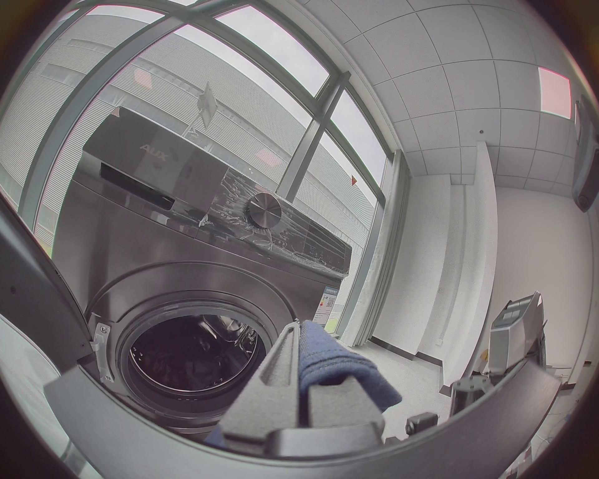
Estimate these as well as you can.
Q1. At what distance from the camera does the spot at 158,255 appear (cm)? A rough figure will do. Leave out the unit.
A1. 18

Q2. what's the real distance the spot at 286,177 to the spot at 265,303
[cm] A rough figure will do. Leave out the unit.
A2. 102

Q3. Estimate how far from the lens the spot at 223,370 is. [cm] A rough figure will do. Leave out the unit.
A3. 37

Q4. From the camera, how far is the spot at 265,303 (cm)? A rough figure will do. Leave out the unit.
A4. 30

